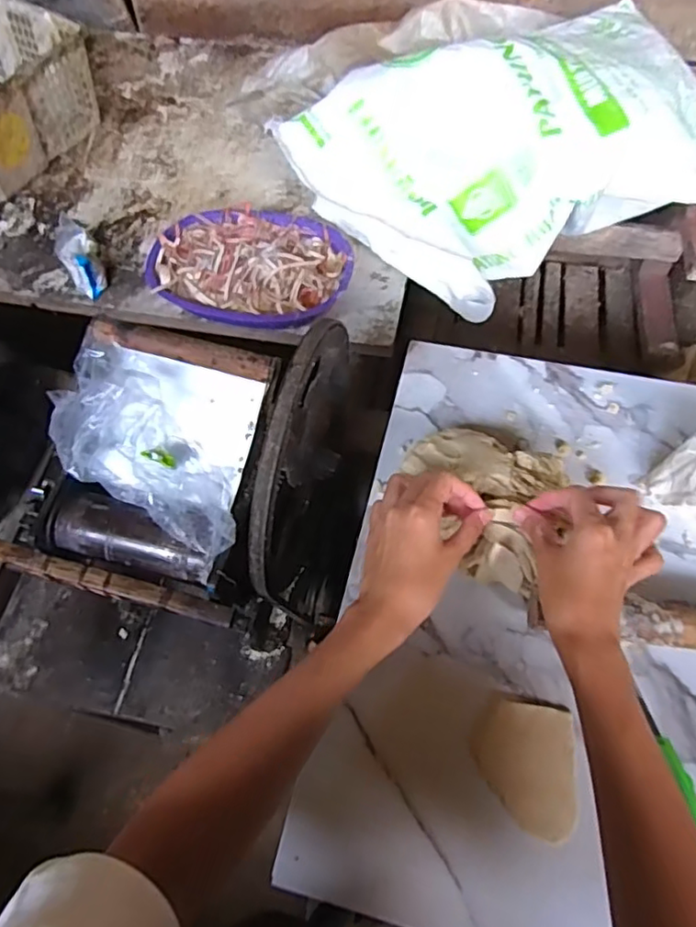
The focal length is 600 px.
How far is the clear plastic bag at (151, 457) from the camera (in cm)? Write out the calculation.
Edge pixels: (53, 403), (233, 522)
True size ~ 18.9 cm
Apparent size = sqrt((233 - 53)**2 + (522 - 403)**2) = 216 px
Depth = focal length * true size / apparent size = 600 * 18.9 / 216 = 52.5 cm
